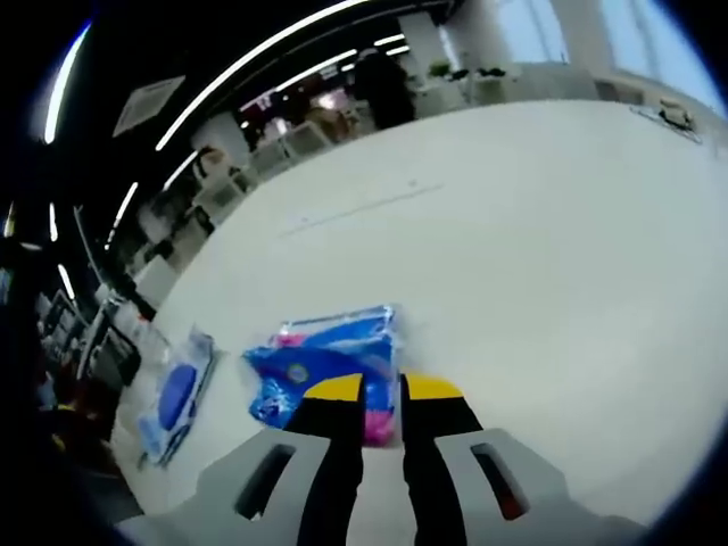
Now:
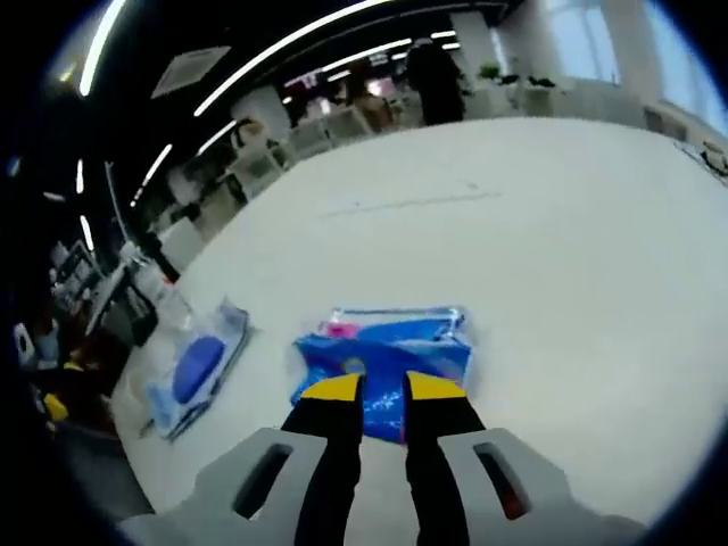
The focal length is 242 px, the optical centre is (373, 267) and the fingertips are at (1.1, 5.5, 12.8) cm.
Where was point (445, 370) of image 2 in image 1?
[377, 366]
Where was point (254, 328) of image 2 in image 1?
[220, 351]
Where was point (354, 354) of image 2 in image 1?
[296, 361]
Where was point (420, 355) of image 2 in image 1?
[353, 355]
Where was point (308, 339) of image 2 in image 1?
[256, 351]
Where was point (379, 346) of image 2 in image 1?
[318, 350]
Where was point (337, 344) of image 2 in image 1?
[276, 352]
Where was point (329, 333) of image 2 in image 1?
[278, 345]
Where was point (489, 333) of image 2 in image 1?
[425, 327]
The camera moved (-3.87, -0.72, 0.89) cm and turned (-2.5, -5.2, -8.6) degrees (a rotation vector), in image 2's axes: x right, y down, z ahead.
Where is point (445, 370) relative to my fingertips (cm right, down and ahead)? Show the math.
Same point in image 1: (377, 366)
Lens distortion: too large to triangulate
Estimated depth ≈ 13.3 cm
Right of the camera ≈ 4.3 cm
Down from the camera ≈ 6.3 cm
From the fingertips = (right, down, depth) − fingertips = (4.3, 6.3, 13.3) − (1.1, 5.5, 12.8) = (3.2, 0.8, 0.5) cm
Between the fingers? maybe
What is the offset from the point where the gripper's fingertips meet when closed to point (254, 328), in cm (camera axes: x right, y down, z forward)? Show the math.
Same point in image 1: (220, 351)
Lens distortion: too large to triangulate
Estimated depth ≈ 26.0 cm
Right of the camera ≈ -14.5 cm
Down from the camera ≈ 7.4 cm
From the fingertips = (right, down, depth) − fingertips = (-14.5, 7.4, 26.0) − (1.1, 5.5, 12.8) = (-15.6, 1.9, 13.2) cm
Between the fingers? no
